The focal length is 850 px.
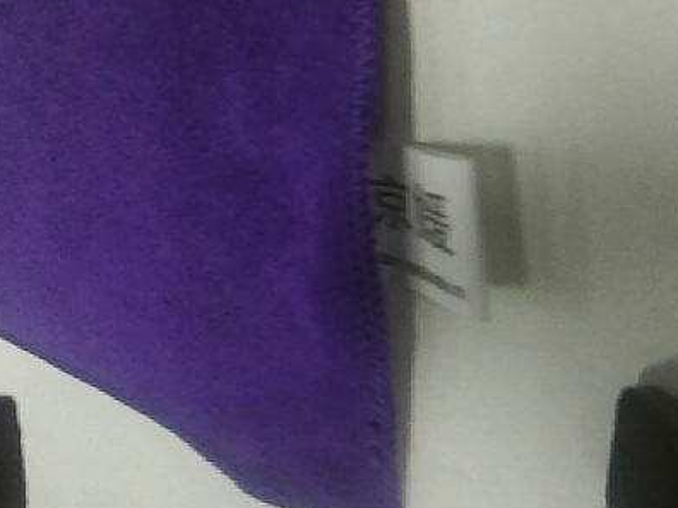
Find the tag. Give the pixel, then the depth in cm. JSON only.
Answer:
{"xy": [439, 228], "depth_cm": 11.6}

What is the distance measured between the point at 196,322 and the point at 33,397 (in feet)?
0.26

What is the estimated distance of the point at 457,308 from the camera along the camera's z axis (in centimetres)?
11.8

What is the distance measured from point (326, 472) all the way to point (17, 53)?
0.10 m

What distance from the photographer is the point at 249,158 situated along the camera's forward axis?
5.26 inches

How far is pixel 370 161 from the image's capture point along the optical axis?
120 millimetres

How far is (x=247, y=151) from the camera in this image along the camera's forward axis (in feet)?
0.44

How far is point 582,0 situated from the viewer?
0.10 m

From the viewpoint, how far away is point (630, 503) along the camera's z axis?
0.389 ft

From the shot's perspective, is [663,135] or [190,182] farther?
[190,182]

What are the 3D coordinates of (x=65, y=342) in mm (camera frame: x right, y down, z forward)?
(-61, 20, 191)

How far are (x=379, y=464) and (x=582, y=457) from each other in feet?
0.12

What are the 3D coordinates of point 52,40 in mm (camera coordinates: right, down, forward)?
(-52, -39, 154)

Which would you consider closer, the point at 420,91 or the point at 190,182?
the point at 420,91

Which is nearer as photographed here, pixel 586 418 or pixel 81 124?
pixel 586 418

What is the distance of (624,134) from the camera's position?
9.9 centimetres

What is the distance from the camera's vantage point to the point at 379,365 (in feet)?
0.43

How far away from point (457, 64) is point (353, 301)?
0.04 meters
